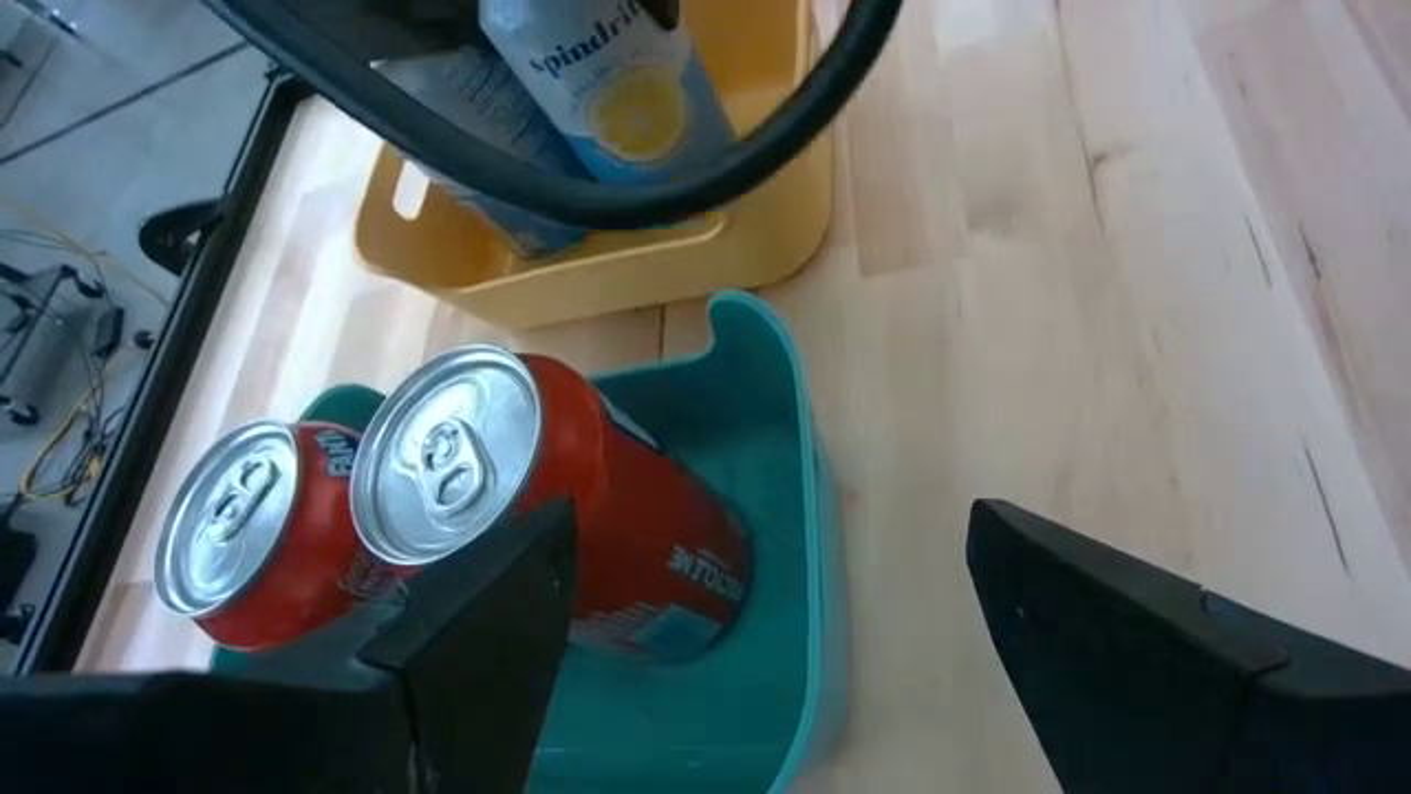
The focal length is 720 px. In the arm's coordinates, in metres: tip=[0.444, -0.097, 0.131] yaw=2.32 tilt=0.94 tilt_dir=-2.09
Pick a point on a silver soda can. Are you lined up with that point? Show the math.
Silver soda can: pixel (457, 80)
Spot straight below the gripper: (917, 673)
Gap right in the picture: about -0.124 m
Gap up in the picture: about 0.206 m
Picture right, in the arm's axes = (cos(yaw), sin(yaw)) = (cos(2.32), sin(2.32)) = (-0.681, 0.732)
Picture up, in the arm's axes = (-sin(yaw), cos(yaw)) = (-0.732, -0.681)
Move = gap right * picture right + gap up * picture up = -0.124 * (-0.681, 0.732) + 0.206 * (-0.732, -0.681) = (-0.066, -0.231) m
Goal = tip + move = (0.444, -0.097) + (-0.066, -0.231) = (0.378, -0.328) m
Length of the move = sqrt((-0.066)^2 + (-0.231)^2) = 0.240 m
Lined up (within 0.02 m)? 0.240 >= 0.02, so no
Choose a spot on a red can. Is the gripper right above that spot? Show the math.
Red can: pixel (497, 437)
Spot straight below the gripper: (917, 673)
Gap right in the picture: about -0.067 m
Gap up in the picture: about 0.035 m
Picture right, in the arm's axes = (cos(yaw), sin(yaw)) = (cos(2.32), sin(2.32)) = (-0.681, 0.732)
Picture up, in the arm's axes = (-sin(yaw), cos(yaw)) = (-0.732, -0.681)
Move = gap right * picture right + gap up * picture up = -0.067 * (-0.681, 0.732) + 0.035 * (-0.732, -0.681) = (0.020, -0.073) m
Goal = tip + move = (0.444, -0.097) + (0.020, -0.073) = (0.464, -0.170) m
Length of the move = sqrt(0.020^2 + (-0.073)^2) = 0.076 m
Lined up (within 0.02 m)? 0.076 >= 0.02, so no
